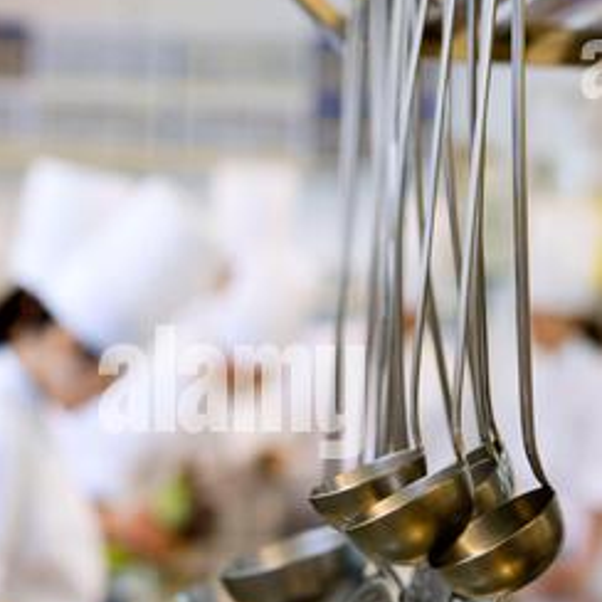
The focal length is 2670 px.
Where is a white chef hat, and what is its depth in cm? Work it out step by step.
Location: (136, 270)
Edges: (70, 331), (198, 210)
Apparent size = √((198 − 70)² + (331 − 210)²) = 176 px
Real size ≈ 27.5 cm
Depth = focal length × real size ÷ apparent size = 2670 × 27.5 ÷ 176 = 417.2 cm
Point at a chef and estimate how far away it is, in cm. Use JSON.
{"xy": [20, 553], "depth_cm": 446.0}
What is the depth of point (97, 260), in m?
4.167
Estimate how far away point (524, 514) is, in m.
2.136
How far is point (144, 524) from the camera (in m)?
5.318
